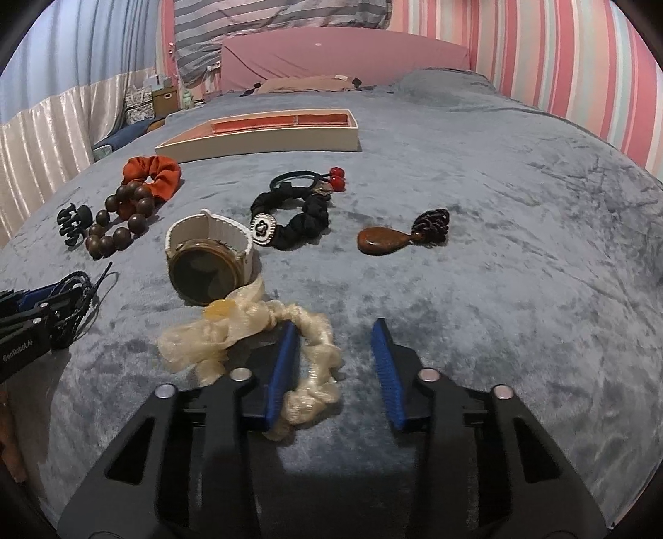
how far is it the surface at (384, 198) to the surface at (483, 99)
A rough figure will do.
=> 79 cm
Please tell me the depth of the surface at (297, 408) as seen from the camera. A rough figure will do.
=> 8 cm
Which one is closer up, the surface at (356, 197) or the surface at (483, 99)?
=> the surface at (356, 197)
How do the surface at (384, 198) and the surface at (431, 260) compare, which is closer to the camera?
=> the surface at (431, 260)
Please report the distance between the lens and the surface at (398, 239). A rough figure will do.
=> 18 cm
Say the depth of the surface at (440, 236). A rough figure will do.
=> 18 cm
